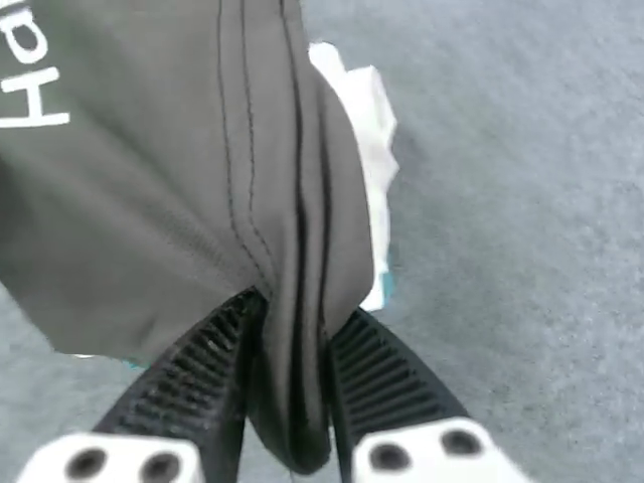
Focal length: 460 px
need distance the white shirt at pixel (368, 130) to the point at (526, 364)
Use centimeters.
17.7 centimeters.
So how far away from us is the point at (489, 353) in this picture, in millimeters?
284 millimeters.
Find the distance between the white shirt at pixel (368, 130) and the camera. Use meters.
0.236 meters.
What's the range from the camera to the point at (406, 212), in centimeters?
29.1 centimeters.
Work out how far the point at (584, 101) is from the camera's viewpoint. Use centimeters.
31.3 centimeters.
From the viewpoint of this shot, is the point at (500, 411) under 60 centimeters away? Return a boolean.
True
